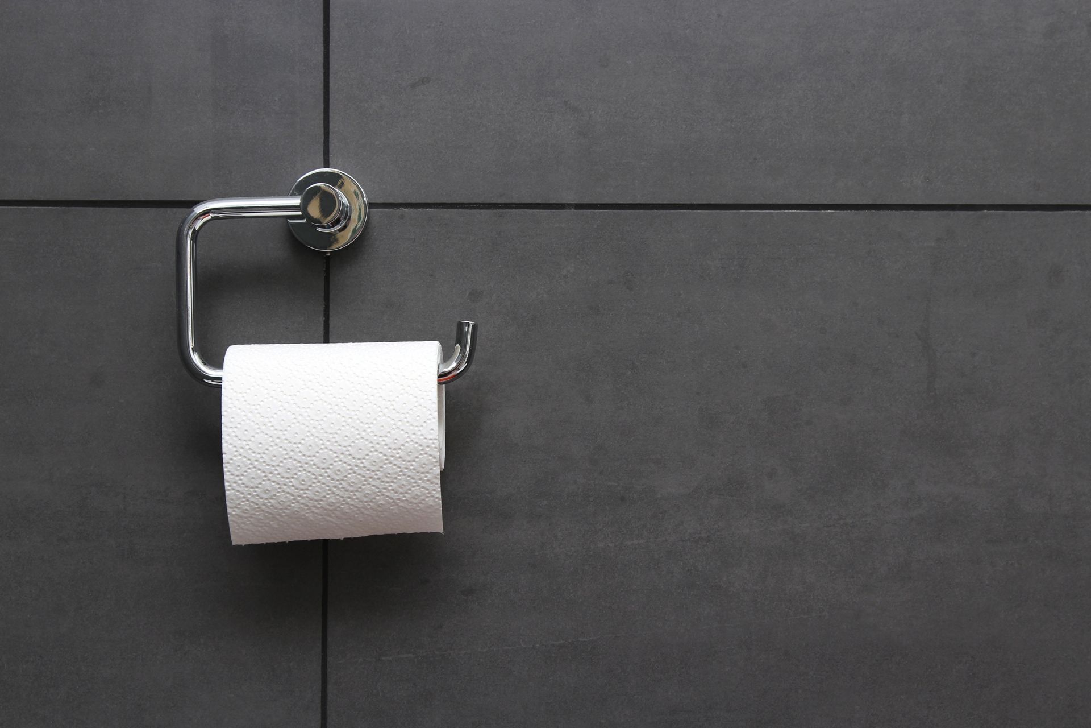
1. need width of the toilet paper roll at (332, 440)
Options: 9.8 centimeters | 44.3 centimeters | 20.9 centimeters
9.8 centimeters
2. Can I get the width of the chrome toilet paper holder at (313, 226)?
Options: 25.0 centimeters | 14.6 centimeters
14.6 centimeters
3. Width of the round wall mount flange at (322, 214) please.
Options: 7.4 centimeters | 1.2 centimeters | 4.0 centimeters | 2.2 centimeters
4.0 centimeters
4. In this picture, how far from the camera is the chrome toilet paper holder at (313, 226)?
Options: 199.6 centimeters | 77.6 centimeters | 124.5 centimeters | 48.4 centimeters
48.4 centimeters
